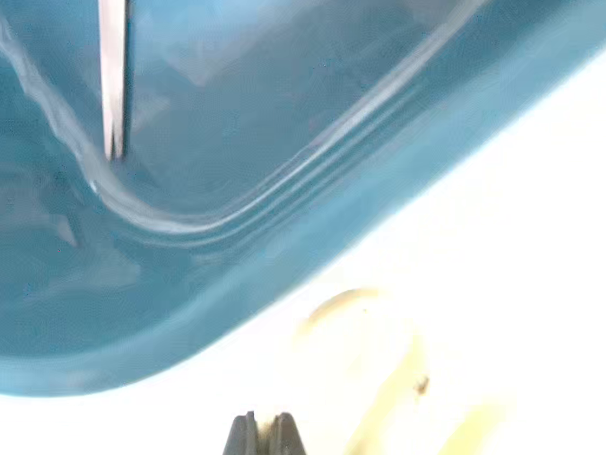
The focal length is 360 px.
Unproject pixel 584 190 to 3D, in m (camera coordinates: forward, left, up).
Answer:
(0.102, -0.070, 0.009)

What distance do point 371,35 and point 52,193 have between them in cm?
9.3

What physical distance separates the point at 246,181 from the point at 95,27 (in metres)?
0.06

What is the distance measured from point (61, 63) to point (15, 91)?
15mm

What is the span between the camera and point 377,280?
10.5 cm

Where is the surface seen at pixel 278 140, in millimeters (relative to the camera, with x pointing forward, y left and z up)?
(100, 7, 23)

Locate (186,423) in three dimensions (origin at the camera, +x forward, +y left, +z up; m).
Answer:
(0.113, 0.038, -0.059)

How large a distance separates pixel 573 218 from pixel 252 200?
0.08 metres

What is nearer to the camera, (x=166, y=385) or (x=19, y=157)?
(x=19, y=157)

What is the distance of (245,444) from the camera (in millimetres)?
79

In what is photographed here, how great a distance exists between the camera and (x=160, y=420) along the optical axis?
11.4cm

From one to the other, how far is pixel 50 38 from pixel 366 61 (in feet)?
0.30

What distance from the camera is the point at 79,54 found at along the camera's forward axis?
9.9 cm

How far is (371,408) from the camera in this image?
0.11 metres

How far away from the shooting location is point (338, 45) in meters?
0.10

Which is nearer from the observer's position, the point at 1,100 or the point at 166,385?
the point at 1,100

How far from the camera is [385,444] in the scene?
0.370ft

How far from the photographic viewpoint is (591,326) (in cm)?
10.9

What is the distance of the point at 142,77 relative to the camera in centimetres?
10.0

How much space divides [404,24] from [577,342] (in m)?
0.09
